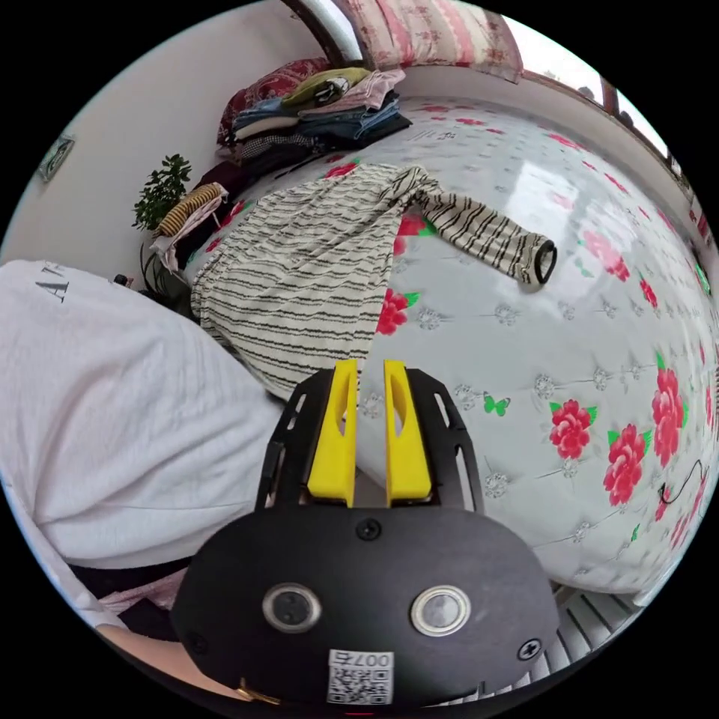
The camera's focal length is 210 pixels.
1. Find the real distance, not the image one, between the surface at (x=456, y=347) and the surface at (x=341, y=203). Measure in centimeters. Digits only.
50.2
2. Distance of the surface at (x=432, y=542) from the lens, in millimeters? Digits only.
40
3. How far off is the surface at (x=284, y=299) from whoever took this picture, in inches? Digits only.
18.2
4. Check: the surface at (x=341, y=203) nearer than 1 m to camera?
Yes
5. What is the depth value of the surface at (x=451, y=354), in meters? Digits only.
0.329
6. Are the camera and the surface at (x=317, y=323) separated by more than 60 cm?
No
